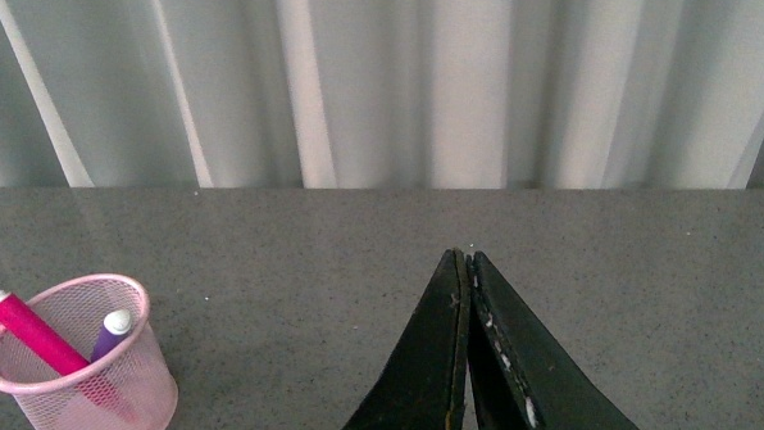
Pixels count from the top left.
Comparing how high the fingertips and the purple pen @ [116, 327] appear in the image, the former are higher.
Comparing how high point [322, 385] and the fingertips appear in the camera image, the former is lower.
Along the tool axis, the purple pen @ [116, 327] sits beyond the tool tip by 12.7 cm.
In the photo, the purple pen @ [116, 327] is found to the left of the gripper.
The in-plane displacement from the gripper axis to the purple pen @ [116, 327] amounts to 18.0 cm to the left and 16.7 cm down.
